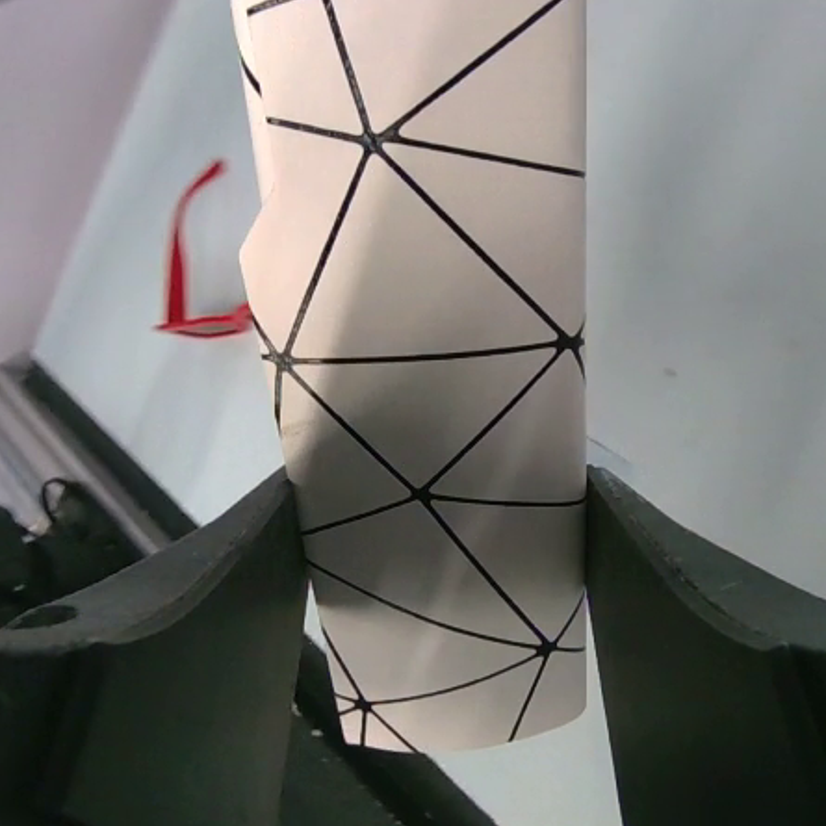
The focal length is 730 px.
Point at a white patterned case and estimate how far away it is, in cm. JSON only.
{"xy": [414, 73], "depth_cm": 9.9}
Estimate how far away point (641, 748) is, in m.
0.099
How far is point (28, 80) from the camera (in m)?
0.649
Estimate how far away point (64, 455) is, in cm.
64.6
